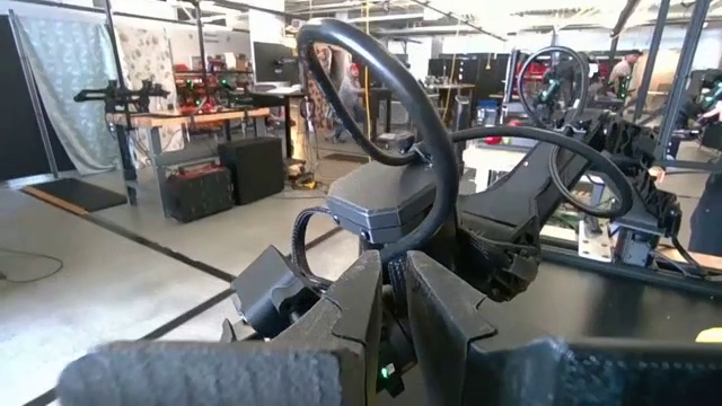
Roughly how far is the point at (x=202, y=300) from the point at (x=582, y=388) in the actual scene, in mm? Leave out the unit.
2227

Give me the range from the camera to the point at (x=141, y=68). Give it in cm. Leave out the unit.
406.4

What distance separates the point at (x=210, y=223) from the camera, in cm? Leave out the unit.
306.9

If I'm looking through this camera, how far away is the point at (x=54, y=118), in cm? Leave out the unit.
373.0

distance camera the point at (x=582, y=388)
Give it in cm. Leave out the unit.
3.6

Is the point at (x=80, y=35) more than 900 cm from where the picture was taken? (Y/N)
N

